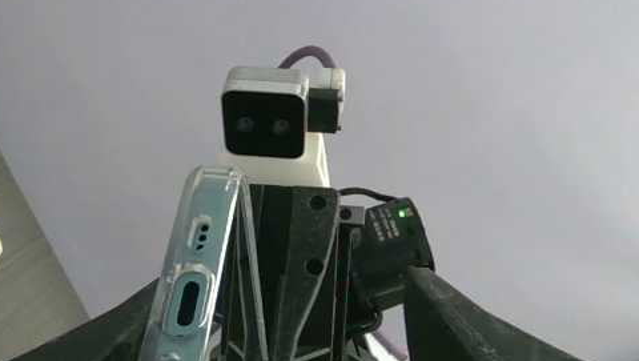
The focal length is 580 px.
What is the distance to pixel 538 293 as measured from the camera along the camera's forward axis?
0.894m

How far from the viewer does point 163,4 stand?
80.2 centimetres

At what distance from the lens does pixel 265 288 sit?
255 mm

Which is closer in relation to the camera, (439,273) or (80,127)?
(80,127)

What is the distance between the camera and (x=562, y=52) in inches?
32.44

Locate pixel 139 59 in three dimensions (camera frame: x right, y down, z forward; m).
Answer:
(-0.256, -0.171, 0.815)

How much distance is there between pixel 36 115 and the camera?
821mm

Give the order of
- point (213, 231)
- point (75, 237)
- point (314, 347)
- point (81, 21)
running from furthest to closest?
point (75, 237)
point (81, 21)
point (314, 347)
point (213, 231)

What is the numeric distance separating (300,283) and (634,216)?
794mm

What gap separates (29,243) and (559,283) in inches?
30.84

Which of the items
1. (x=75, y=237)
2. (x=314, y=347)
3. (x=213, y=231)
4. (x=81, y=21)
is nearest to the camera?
(x=213, y=231)

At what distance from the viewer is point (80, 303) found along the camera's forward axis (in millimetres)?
844

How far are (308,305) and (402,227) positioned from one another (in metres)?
0.142

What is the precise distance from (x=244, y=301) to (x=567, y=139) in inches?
29.27

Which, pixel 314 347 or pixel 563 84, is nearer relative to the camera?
pixel 314 347

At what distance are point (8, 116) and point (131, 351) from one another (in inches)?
33.54

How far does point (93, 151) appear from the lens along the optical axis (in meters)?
0.834

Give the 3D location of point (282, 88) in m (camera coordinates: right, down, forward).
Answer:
(-0.018, -0.044, 0.280)

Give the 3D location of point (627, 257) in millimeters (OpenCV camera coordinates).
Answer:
(474, 119, 883)

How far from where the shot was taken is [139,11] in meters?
0.803

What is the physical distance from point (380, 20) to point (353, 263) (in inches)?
21.28

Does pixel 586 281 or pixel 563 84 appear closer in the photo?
pixel 563 84

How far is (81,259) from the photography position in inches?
34.00
